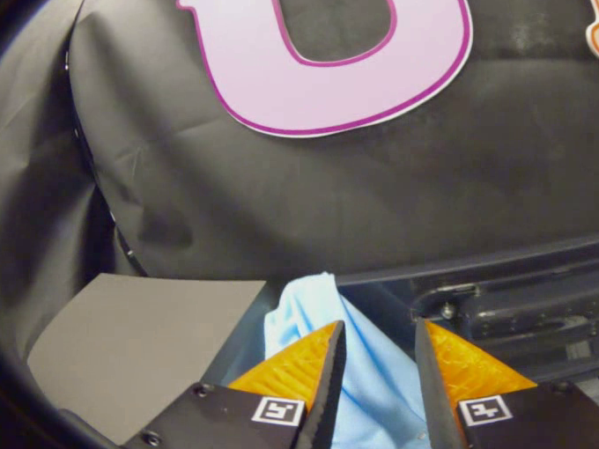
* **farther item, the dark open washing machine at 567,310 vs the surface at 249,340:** The surface at 249,340
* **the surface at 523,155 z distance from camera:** 20 centimetres
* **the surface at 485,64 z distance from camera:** 17 centimetres
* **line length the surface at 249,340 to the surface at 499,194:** 27 centimetres
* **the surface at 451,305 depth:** 16 centimetres
